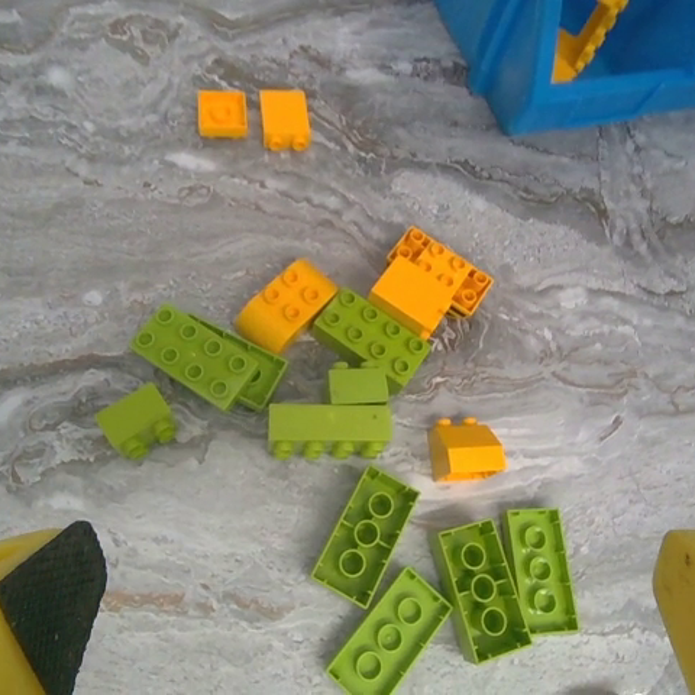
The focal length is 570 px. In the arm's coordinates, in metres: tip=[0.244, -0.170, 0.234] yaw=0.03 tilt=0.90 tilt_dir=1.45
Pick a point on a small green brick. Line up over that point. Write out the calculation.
Small green brick: at (349, 568)
Spot straight below the gripper: (291, 595)
Offset right in the image: about 0.027 m
Offset up in the image: about 0.013 m
Image right, in the arm's axes = (cos(yaw), sin(yaw)) = (cos(0.03), sin(0.03)) = (1.000, 0.030)
Image up, in the arm's axes = (-sin(yaw), cos(yaw)) = (-0.030, 1.000)
Move = offset right * image right + offset up * image up = 0.027 * (1.000, 0.030) + 0.013 * (-0.030, 1.000) = (0.027, 0.014) m
Goal = tip + move = (0.244, -0.170) + (0.027, 0.014) = (0.271, -0.156) m
Distance to move = sqrt(0.027^2 + 0.014^2) = 0.030 m
Lined up already (within 0.02 m)? 0.030 >= 0.02, so no
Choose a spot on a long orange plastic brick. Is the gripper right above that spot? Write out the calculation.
Long orange plastic brick: at (285, 307)
Spot straight below the gripper: (291, 595)
Offset right in the image: about -0.014 m
Offset up in the image: about 0.151 m
Image right, in the arm's axes = (cos(yaw), sin(yaw)) = (cos(0.03), sin(0.03)) = (1.000, 0.030)
Image up, in the arm's axes = (-sin(yaw), cos(yaw)) = (-0.030, 1.000)
Move = offset right * image right + offset up * image up = -0.014 * (1.000, 0.030) + 0.151 * (-0.030, 1.000) = (-0.019, 0.151) m
Goal = tip + move = (0.244, -0.170) + (-0.019, 0.151) = (0.225, -0.019) m
Distance to move = sqrt((-0.019)^2 + 0.151^2) = 0.152 m
Lined up (within 0.02 m)? 0.152 >= 0.02, so no
